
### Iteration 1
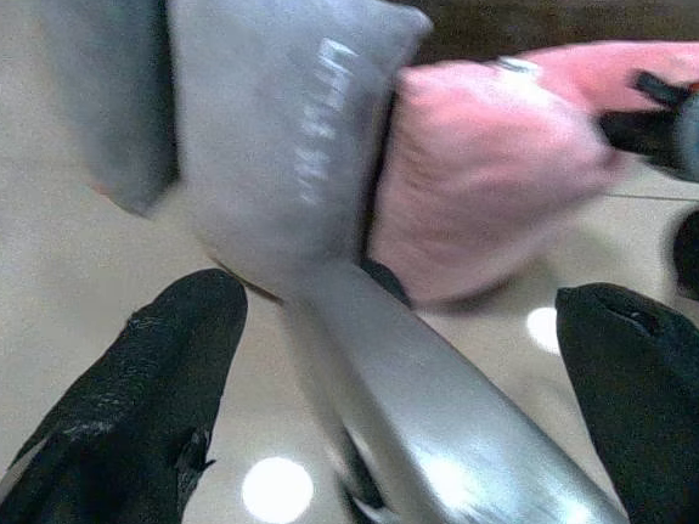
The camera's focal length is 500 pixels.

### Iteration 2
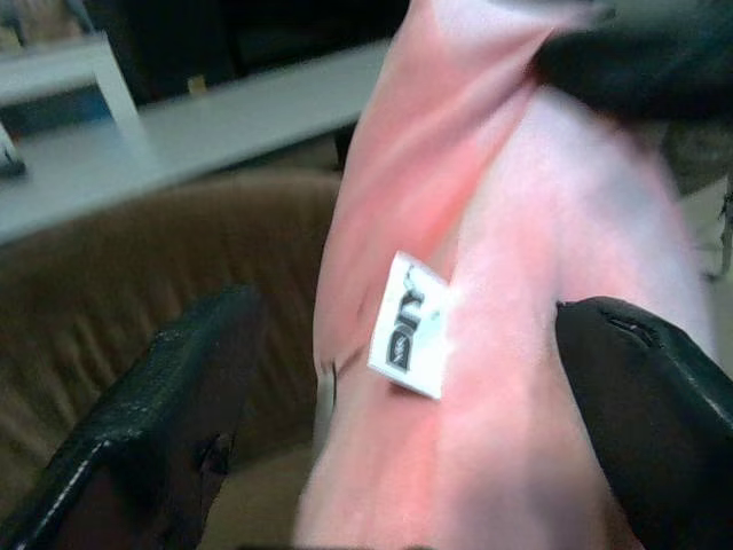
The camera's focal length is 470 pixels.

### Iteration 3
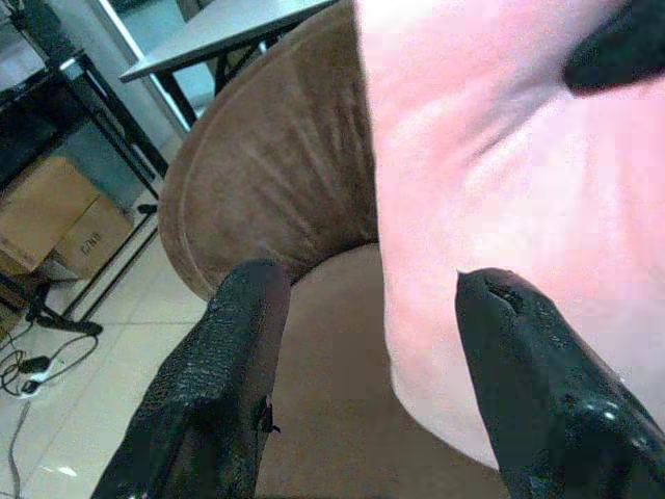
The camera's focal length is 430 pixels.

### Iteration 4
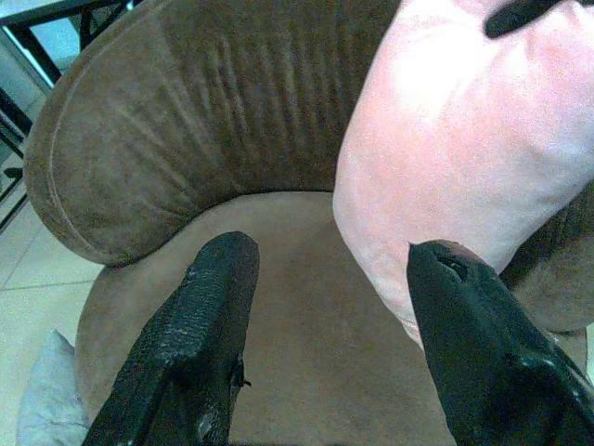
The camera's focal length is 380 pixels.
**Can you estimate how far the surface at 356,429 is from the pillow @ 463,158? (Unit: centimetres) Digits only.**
31.7

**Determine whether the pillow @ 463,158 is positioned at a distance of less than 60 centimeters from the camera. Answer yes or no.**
Yes.

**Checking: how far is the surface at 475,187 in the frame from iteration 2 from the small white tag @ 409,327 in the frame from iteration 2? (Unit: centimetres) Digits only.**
5.5

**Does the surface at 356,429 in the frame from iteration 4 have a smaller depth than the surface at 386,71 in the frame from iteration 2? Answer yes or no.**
No.

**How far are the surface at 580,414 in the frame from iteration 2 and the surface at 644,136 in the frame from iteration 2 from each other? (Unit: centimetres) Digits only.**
9.9

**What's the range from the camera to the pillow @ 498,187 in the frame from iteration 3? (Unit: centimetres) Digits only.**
23.6

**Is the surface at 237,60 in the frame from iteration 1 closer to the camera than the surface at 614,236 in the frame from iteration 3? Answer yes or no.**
No.

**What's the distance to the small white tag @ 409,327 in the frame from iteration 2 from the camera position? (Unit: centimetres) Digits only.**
9.8

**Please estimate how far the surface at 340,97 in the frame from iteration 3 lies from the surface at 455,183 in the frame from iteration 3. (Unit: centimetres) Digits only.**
43.4

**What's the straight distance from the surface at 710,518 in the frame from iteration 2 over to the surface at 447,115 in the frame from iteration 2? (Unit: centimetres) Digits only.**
12.9

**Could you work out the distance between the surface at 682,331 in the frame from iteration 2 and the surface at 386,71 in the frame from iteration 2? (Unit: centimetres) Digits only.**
15.7

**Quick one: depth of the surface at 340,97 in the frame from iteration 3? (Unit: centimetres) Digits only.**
63.7

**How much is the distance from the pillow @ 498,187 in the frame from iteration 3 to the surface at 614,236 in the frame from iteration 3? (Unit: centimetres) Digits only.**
6.2

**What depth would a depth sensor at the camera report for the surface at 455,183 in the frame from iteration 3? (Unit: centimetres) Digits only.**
25.2

